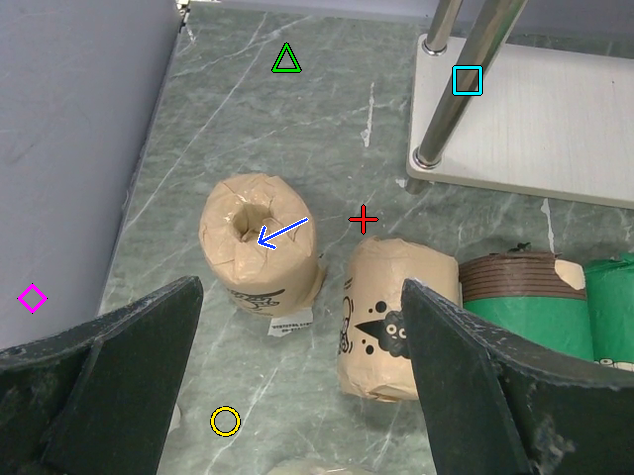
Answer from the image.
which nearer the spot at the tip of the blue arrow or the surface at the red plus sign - the spot at the tip of the blue arrow
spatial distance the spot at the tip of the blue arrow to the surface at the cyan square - 20.9 centimeters
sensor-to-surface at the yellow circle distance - 38.3 centimeters
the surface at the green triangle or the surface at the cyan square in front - the surface at the cyan square
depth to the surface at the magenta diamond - 35.2 centimeters
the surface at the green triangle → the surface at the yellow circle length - 46.8 centimeters
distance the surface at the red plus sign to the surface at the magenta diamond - 34.3 centimeters
